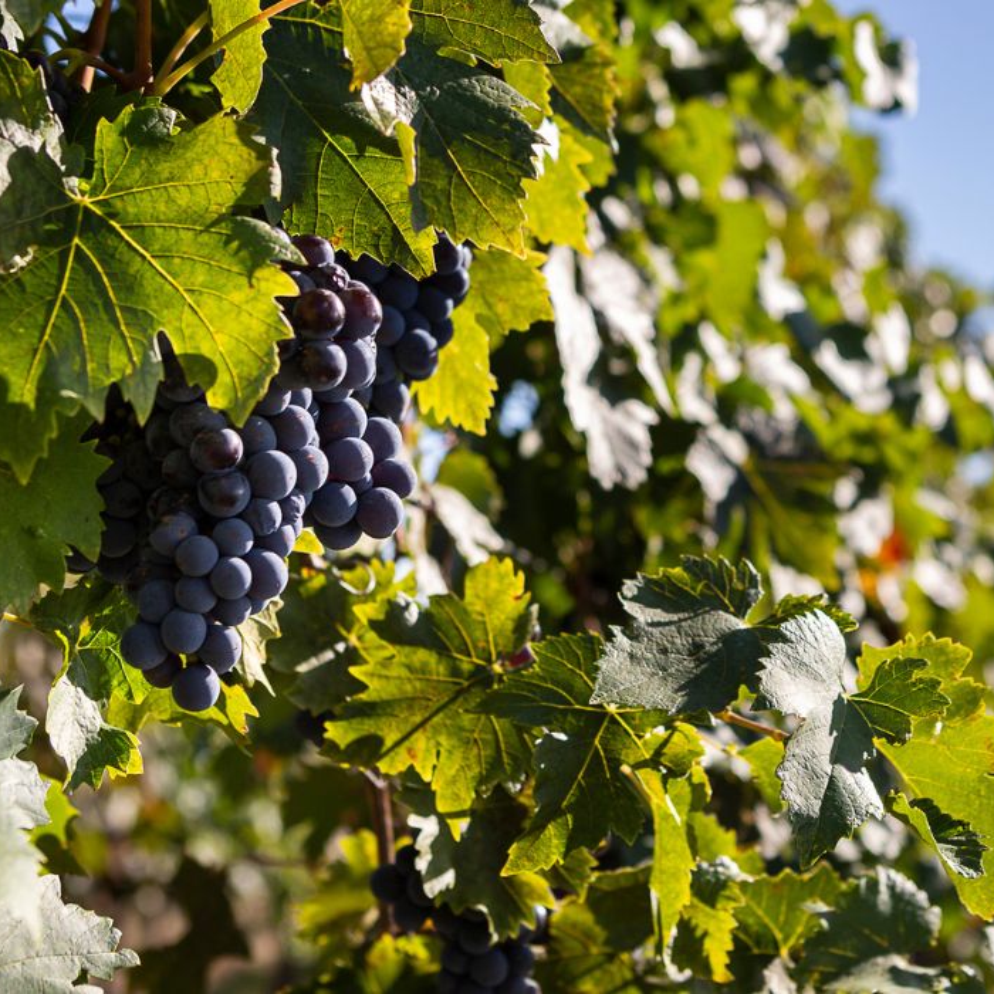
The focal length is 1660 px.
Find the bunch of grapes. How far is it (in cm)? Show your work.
Position in the image: (247, 487)
Endpoints: (131, 662), (377, 300)
Size in the image = sqrt((377 - 131)^2 + (662 - 300)^2) = 438 px
True size ≈ 14.5 cm
Distance = focal length * true size / size in the image = 1660 * 14.5 / 438 = 55.0 cm
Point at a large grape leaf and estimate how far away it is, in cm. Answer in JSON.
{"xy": [83, 252], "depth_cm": 52.0}
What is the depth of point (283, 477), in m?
0.55
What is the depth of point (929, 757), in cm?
59.8
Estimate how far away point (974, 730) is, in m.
0.60
